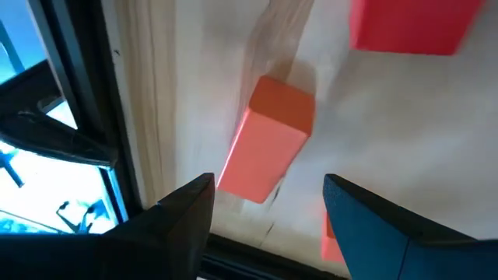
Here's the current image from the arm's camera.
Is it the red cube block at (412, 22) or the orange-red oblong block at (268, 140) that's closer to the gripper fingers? the orange-red oblong block
